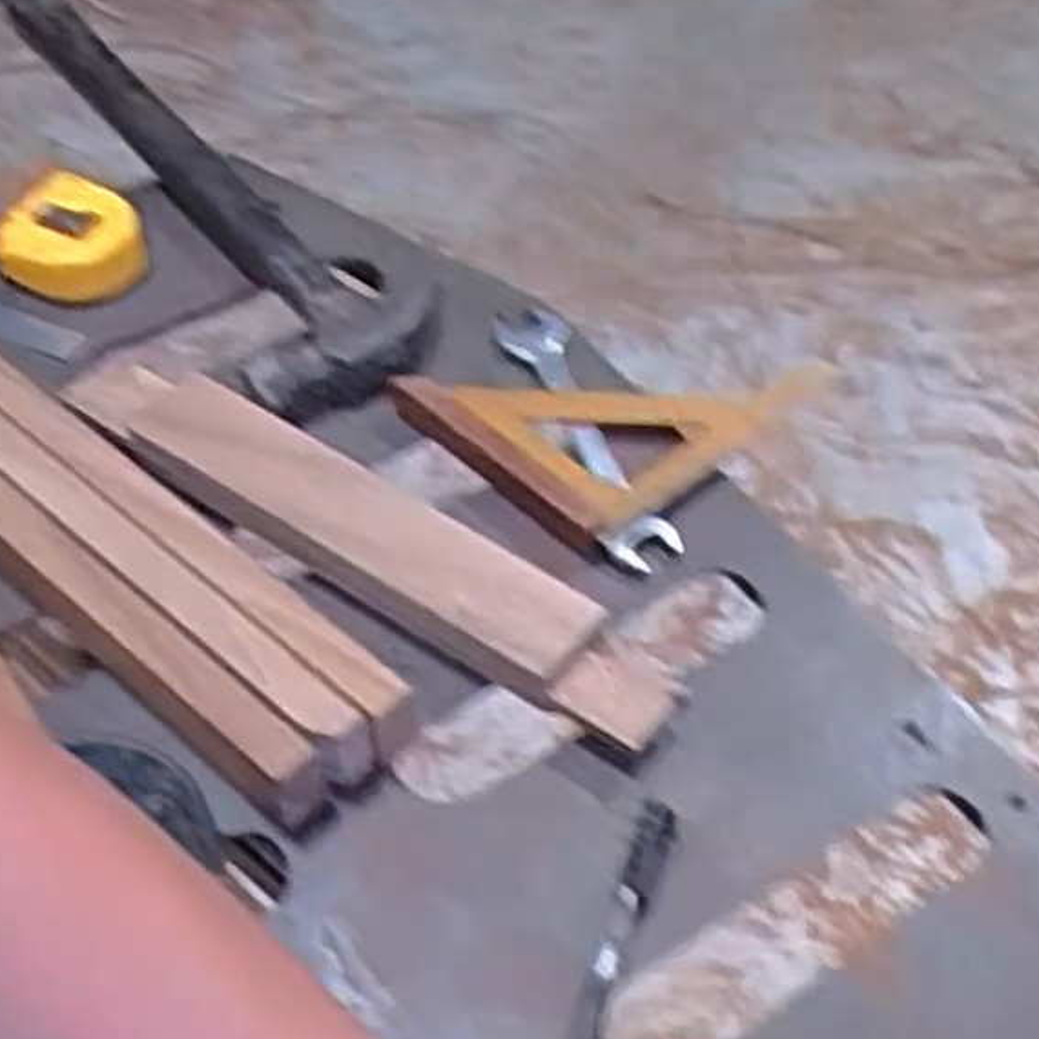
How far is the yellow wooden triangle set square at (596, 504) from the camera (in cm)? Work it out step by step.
Opposite edges: (389, 395), (831, 379)
Physical span ~ 22.4 cm
Span in the image = sqrt((831 - 389)**2 + (395 - 379)**2) = 442 px
Focal length ~ 1370 px
Distance = focal length * physical span / span in the image = 1370 * 22.4 / 442 = 69.4 cm
